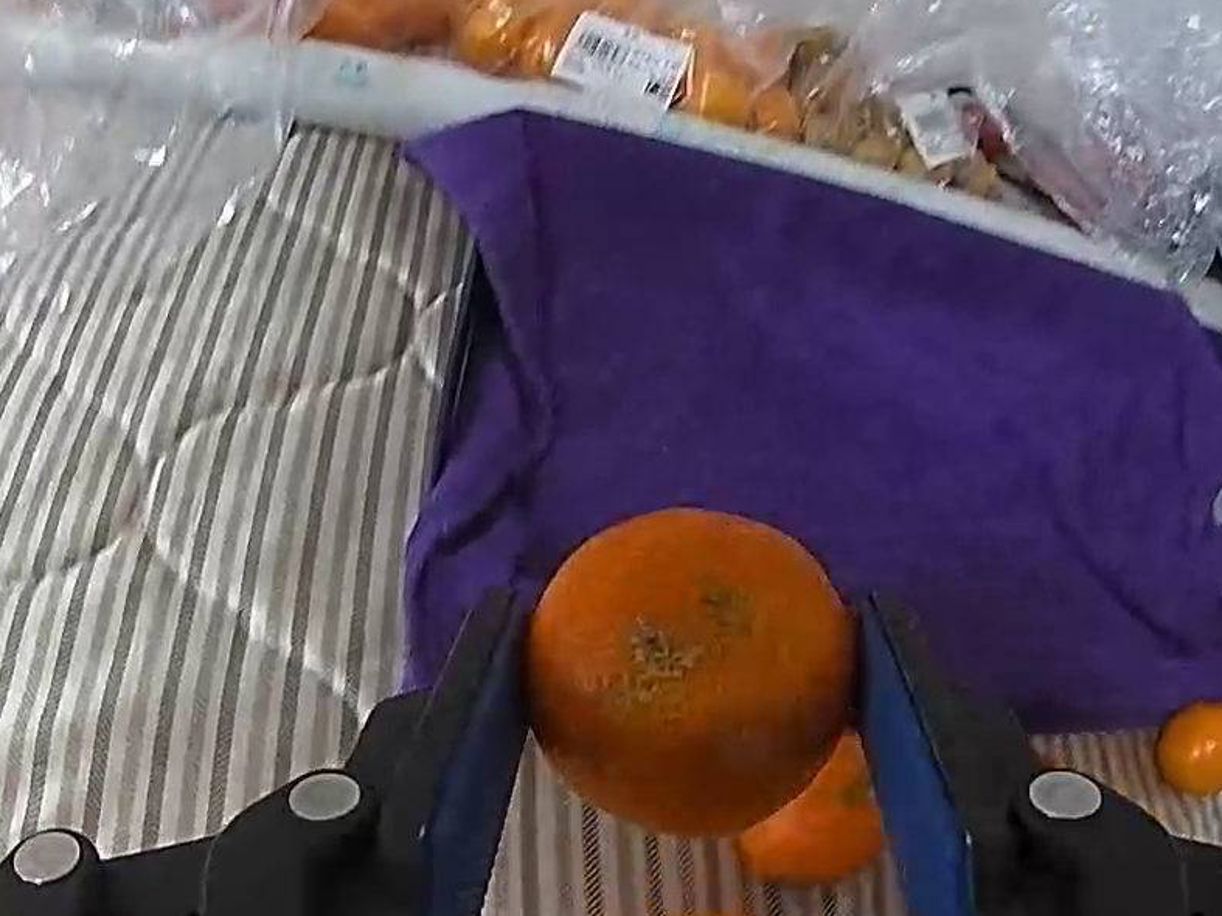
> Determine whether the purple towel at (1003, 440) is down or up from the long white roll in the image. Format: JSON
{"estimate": "down"}
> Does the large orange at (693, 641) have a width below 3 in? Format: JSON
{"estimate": true}
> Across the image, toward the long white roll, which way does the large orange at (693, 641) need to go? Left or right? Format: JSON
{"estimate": "left"}
